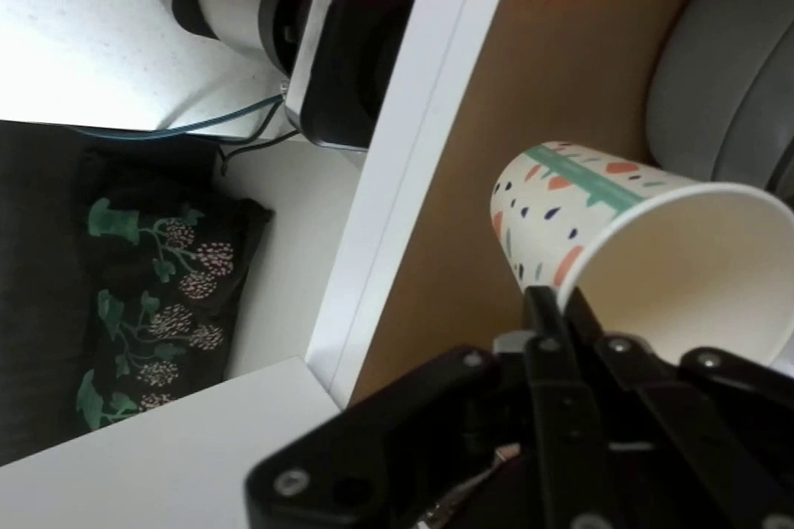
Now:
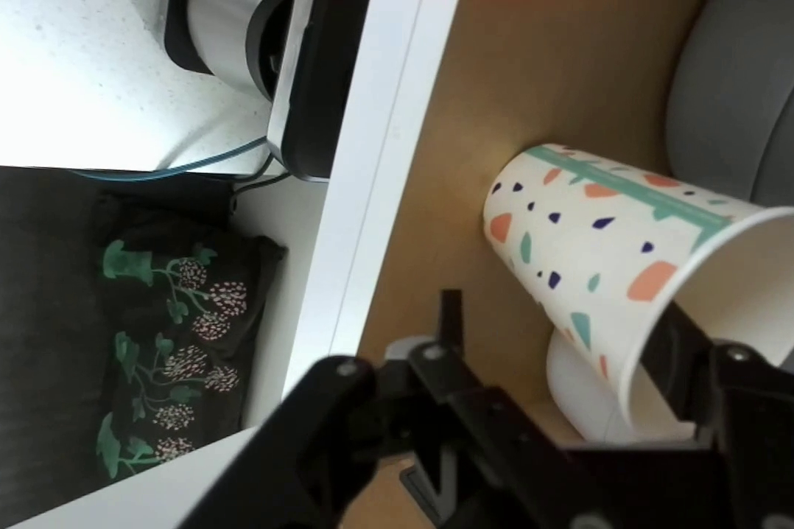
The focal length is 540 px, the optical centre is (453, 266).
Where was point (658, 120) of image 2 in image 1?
[641, 106]
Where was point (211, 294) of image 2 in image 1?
[198, 254]
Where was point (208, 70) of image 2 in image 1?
[212, 34]
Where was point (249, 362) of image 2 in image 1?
[232, 322]
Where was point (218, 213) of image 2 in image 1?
[202, 174]
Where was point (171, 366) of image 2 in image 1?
[156, 324]
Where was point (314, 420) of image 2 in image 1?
on the gripper
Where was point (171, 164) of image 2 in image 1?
[170, 125]
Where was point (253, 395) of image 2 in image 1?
[235, 354]
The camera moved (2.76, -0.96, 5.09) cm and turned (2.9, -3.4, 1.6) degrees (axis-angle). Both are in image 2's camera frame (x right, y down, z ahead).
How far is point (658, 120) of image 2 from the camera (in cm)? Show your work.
Match in image 1: (641, 106)
Lens distortion: small
Without the rotation = (641, 106) rotated by (-2.9, 3.4, -1.6) degrees = (671, 126)
Shift in x = 671 - 658 = 13 px
Pixels from centre = 671 - 453 = 218 px
Depth = (focal length * move right - pixels from centre * move ahead) / shift = (540 * 2.76 - 218 * 5.09) / 13 = (1490.4 - 1109.62) / 13 = 380.78 / 13 = 29.3 cm
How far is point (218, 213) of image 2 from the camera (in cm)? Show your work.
Match in image 1: (202, 174)
Lens distortion: small
Without the rotation = (202, 174) rotated by (-2.9, 3.4, -1.6) degrees = (240, 210)
Shift in x = 240 - 218 = 22 px
Pixels from centre = 240 - 453 = -213 px
Depth = (focal length * move right - pixels from centre * move ahead) / shift = (540 * 2.76 - (-213) * 5.09) / 22 = (1490.4 - (-1084.17)) / 22 = 2574.57 / 22 = 117.0 cm
